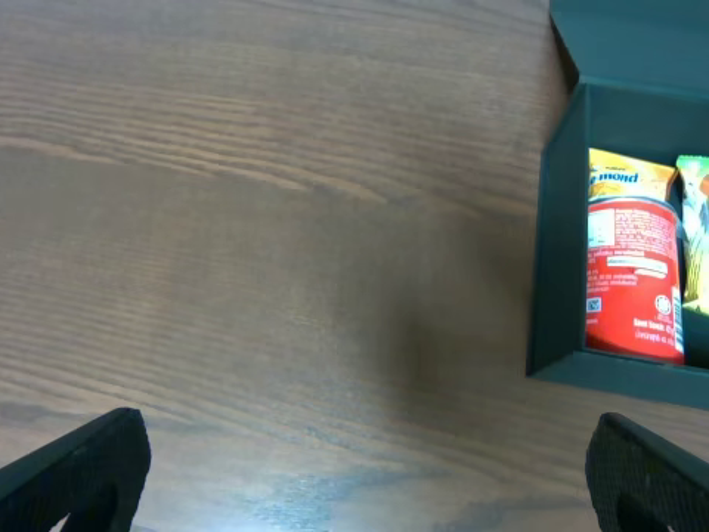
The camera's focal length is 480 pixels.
What's the sideways direction that gets the gripper clear of the box seen at (693, 87)?
Answer:
left
Which way does the box seen at (693, 87) have to go in the picture to reach the red can seen at (634, 302)? Up or down?
Answer:
down
Can you tell me which way the gripper should slide sideways to line up with the red can seen at (634, 302)?
Answer:
right
